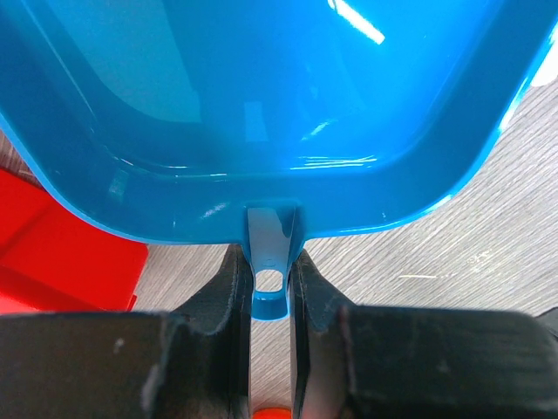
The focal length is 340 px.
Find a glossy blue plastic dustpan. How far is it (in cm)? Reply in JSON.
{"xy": [268, 126], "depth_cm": 10.8}
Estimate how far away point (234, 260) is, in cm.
12.2
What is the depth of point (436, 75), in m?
0.097
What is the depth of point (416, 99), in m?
0.103
